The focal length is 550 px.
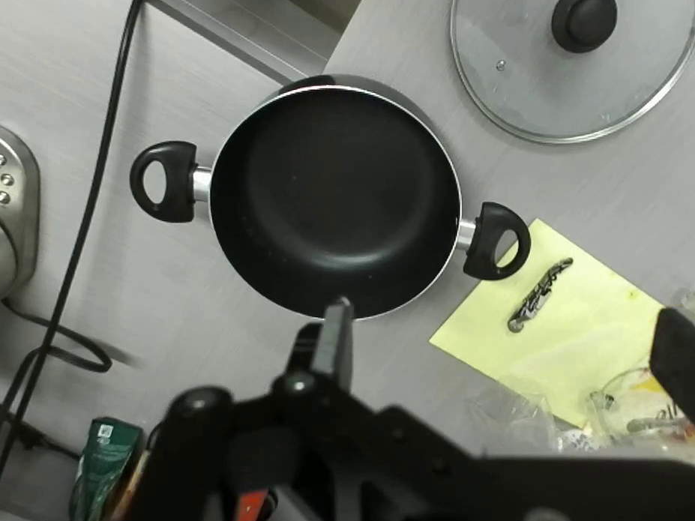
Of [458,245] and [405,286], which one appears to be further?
[405,286]

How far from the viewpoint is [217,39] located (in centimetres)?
57.9

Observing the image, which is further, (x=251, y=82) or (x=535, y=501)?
(x=251, y=82)

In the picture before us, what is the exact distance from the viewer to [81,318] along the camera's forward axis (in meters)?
0.750

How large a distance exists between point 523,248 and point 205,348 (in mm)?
445

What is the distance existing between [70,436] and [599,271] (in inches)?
31.02

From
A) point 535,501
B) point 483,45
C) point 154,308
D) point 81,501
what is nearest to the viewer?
point 535,501

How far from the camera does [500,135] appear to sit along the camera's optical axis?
59.1 cm

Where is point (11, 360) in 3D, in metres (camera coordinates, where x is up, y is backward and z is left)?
(-0.137, -0.794, 0.454)

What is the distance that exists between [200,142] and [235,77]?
8.3 centimetres

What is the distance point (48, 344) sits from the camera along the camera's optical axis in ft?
2.457

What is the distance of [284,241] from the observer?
65.6 cm

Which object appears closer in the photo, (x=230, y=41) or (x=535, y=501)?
(x=535, y=501)

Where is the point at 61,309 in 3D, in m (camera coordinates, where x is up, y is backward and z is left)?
(-0.062, -0.728, 0.357)

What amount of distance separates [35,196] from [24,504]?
17.84 inches

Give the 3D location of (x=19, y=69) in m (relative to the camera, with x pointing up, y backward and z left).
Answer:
(0.196, -0.600, 0.334)

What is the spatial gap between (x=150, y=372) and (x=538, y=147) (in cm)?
59.0

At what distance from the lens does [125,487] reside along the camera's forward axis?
83.8 centimetres

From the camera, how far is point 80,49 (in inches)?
23.04

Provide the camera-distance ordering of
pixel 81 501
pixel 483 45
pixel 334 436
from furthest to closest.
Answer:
pixel 81 501, pixel 483 45, pixel 334 436

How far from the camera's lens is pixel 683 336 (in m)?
0.137

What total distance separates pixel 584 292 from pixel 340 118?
1.208ft

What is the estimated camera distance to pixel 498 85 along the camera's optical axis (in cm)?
56.6
